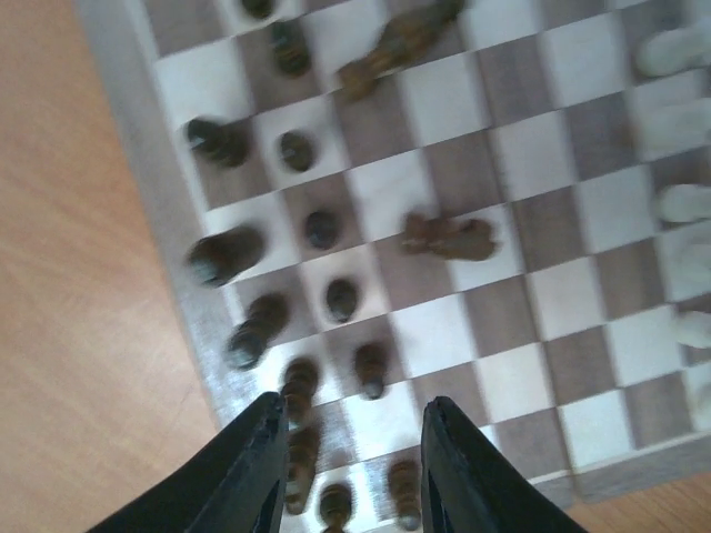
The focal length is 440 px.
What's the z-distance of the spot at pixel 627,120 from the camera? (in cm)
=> 17.5 centimetres
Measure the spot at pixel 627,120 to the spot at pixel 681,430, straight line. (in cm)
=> 13.8 centimetres
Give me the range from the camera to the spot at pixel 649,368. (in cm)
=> 18.8 centimetres
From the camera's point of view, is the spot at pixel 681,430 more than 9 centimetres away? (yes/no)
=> Yes
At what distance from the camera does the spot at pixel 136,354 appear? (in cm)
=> 20.7 centimetres
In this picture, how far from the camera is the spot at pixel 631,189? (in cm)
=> 17.9 centimetres
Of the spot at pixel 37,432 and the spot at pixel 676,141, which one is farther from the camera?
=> The spot at pixel 37,432
